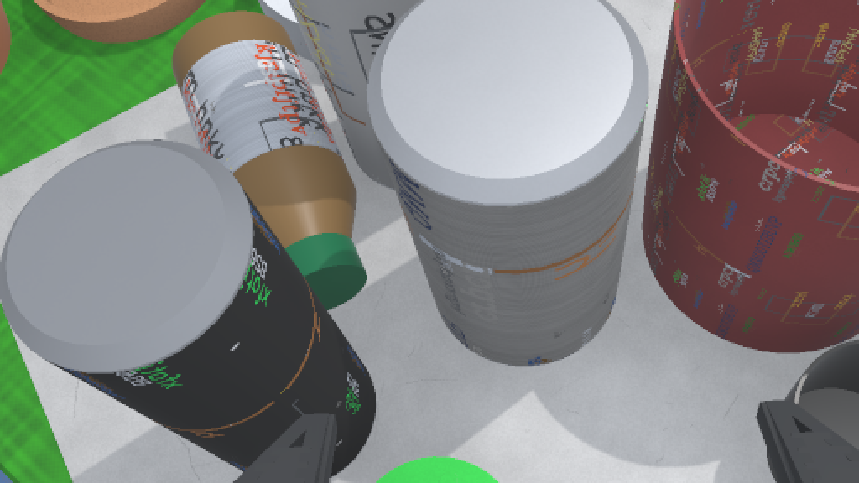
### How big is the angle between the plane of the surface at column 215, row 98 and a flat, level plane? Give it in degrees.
roughly 23°

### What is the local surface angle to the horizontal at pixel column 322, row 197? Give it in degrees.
roughly 46°

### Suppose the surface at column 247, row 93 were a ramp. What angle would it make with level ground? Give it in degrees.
roughly 6°

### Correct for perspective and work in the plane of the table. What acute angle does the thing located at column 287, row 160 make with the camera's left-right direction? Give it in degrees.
roughly 68°

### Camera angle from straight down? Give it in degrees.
roughly 28°

